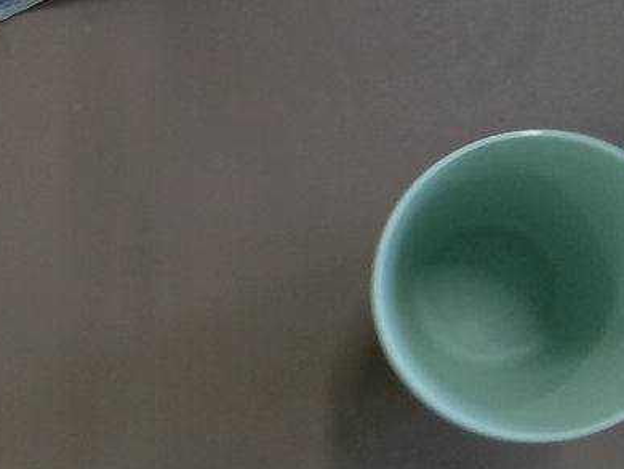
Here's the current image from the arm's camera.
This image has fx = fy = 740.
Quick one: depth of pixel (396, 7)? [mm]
That's 283 mm.
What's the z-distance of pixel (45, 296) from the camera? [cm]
Estimated at 28.6 cm.
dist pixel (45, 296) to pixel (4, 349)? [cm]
About 2.7 cm.
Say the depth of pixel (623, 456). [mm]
Close to 261 mm.
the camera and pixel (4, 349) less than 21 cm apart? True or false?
false
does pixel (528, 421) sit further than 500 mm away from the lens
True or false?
false
